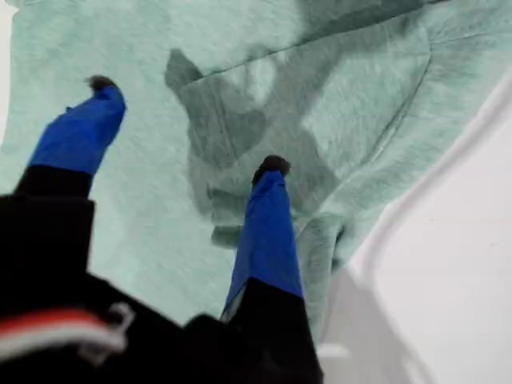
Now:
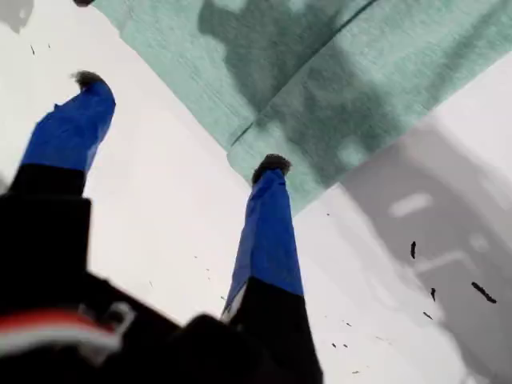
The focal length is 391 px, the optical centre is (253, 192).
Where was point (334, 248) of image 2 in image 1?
out of view
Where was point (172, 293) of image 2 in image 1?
out of view
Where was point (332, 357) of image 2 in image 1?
out of view
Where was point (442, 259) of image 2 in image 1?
out of view
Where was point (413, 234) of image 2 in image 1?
out of view
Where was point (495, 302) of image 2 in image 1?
out of view
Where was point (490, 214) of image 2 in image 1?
out of view
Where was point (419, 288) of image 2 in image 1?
out of view
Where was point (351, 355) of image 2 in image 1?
out of view
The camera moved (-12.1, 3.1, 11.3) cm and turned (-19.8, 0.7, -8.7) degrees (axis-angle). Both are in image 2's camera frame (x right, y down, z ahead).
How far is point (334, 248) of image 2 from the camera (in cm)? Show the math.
Match in image 1: out of view, so can't triangulate
Depth ~ 23.5 cm
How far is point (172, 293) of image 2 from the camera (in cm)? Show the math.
Match in image 1: out of view, so can't triangulate
Depth ~ 34.7 cm
